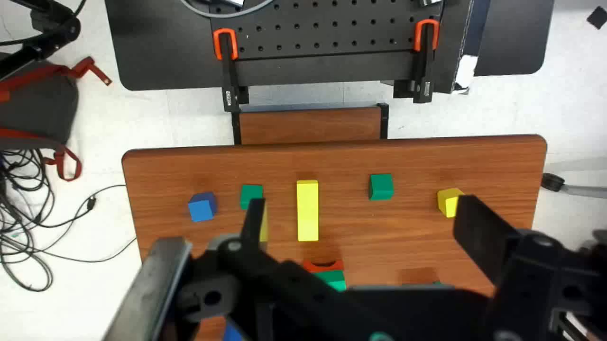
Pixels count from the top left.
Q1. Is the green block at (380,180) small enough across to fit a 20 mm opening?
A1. no

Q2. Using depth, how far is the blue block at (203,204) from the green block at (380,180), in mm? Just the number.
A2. 246

